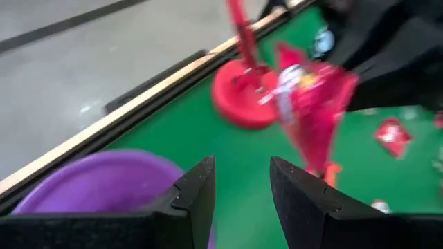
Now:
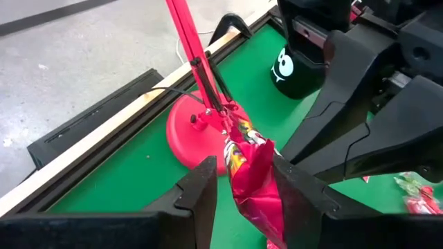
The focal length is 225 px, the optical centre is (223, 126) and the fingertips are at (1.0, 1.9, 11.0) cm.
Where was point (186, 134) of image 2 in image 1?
[228, 91]
